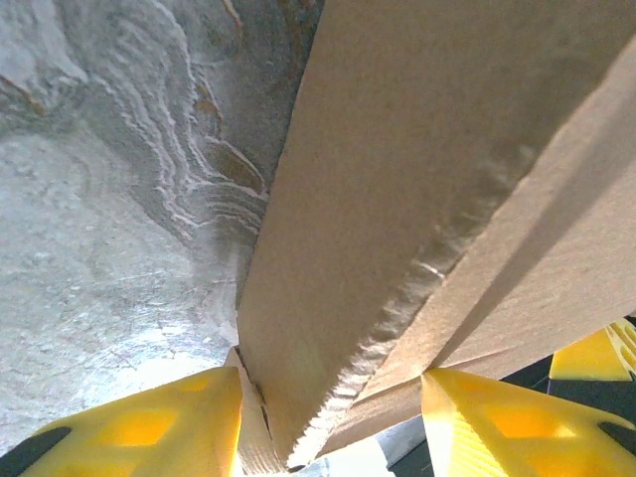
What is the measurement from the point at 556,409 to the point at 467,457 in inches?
0.69

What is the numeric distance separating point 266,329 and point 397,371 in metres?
0.03

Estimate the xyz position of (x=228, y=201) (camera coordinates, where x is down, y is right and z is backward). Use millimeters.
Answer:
(-8, -19, -79)

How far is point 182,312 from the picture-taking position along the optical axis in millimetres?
97

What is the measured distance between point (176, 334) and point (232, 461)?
0.113ft

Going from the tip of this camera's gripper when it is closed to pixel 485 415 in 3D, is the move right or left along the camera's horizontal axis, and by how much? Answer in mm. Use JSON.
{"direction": "right", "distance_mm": 26}

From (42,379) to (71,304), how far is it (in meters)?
0.03

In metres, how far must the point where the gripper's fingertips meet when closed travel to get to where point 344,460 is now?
0.26

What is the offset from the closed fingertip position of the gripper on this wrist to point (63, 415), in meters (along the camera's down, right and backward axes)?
(0.013, -0.072, -0.012)

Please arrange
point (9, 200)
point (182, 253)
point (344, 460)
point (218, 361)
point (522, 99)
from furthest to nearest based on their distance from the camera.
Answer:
point (344, 460) > point (218, 361) > point (182, 253) > point (9, 200) > point (522, 99)

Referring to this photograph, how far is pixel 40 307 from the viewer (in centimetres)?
7.7

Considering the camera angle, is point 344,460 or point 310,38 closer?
point 310,38

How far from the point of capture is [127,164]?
65mm

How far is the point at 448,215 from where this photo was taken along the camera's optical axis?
0.04 meters

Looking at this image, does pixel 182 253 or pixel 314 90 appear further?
pixel 182 253

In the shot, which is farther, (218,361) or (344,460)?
(344,460)

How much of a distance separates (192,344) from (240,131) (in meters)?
0.07

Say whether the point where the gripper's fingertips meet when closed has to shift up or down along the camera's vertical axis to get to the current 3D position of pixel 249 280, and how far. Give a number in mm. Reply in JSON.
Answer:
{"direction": "up", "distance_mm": 25}

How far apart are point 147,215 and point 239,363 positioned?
0.05 metres

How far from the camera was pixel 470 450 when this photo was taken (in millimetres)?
63

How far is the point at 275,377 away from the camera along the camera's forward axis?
3.26 inches

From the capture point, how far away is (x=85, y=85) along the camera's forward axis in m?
0.05

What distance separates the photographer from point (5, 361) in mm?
82

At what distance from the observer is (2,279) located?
69 mm

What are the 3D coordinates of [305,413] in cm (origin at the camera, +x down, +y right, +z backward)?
(3.2, -0.3, -7.2)

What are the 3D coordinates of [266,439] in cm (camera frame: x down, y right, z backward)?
(4.7, -1.3, -9.1)

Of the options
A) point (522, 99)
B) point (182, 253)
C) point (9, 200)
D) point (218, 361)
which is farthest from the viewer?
point (218, 361)
